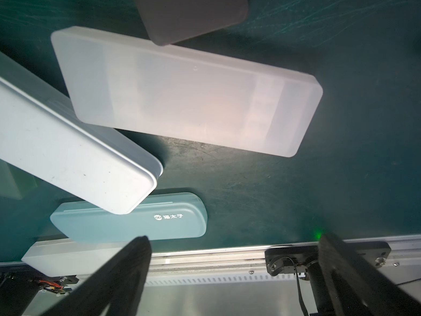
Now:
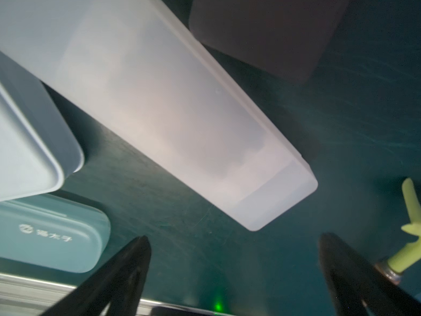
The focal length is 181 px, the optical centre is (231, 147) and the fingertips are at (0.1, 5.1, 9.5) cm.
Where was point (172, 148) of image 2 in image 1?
[199, 126]
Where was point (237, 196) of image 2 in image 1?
[261, 134]
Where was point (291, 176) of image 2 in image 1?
[293, 94]
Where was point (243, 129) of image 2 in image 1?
[232, 81]
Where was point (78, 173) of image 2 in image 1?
[164, 174]
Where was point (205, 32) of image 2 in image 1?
[161, 36]
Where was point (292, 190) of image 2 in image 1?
[303, 106]
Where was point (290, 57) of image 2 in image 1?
[223, 5]
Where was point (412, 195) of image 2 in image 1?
out of view
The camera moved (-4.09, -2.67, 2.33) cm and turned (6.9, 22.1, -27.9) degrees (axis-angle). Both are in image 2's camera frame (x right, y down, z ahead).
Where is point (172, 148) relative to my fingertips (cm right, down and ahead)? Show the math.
Match in image 1: (199, 126)
Lens distortion: small
With the camera's turn undone = (199, 126) rotated by (-6.9, -22.1, 27.9) degrees = (132, 113)
Disparity in x = 132 − 172 = -40 px
Pixels from centre = 132 − 231 = -99 px
Depth = (focal length × move right − pixels from centre × move ahead) / disparity = (181 × (-4.09) − (-99) × 2.33) / (-40) = (-740.29 − (-230.67)) / (-40) = -509.62 / (-40) = 12.7 cm
Right of the camera = (x − centre x) × depth / focal length = (172 − 231) × 12.7 / 181 = -4.1 cm
Down from the camera = (y − centre y) × depth / focal length = (148 − 147) × 12.7 / 181 = 0.1 cm
Offset = (right, down, depth) − fingertips = (-4.1, 0.1, 12.7) − (0.1, 5.1, 9.5) = (-4.2, -5.0, 3.2) cm
If I closed now, would that point be between the fingertips? no
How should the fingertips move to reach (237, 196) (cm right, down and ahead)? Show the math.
Match in image 1: (261, 134)
Lens distortion: small
With the camera's turn undone = (261, 134) rotated by (-6.9, -22.1, 27.9) degrees = (190, 154)
Disparity in x = 190 − 237 = -47 px
Pixels from centre = 190 − 231 = -41 px
Depth = (focal length × move right − pixels from centre × move ahead) / disparity = (181 × (-4.09) − (-41) × 2.33) / (-47) = (-740.29 − (-95.53)) / (-47) = -644.76 / (-47) = 13.7 cm
Right of the camera ≈ 0.5 cm
Down from the camera ≈ 3.4 cm
Offset = (right, down, depth) − fingertips = (0.5, 3.4, 13.7) − (0.1, 5.1, 9.5) = (0.4, -1.7, 4.2) cm
If I closed now, would that point be between the fingertips? no
